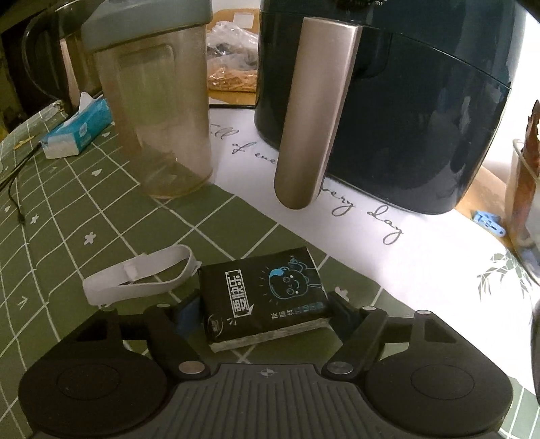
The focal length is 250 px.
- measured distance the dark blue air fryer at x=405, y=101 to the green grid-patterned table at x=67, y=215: 32.1 centimetres
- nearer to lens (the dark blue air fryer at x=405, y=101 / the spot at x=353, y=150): the dark blue air fryer at x=405, y=101
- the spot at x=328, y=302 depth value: 12.4 centimetres
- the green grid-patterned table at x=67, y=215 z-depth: 20.5 centimetres
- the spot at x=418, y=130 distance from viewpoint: 15.0 centimetres
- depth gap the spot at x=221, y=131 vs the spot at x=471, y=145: 15.2 centimetres
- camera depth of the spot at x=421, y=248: 19.1 centimetres
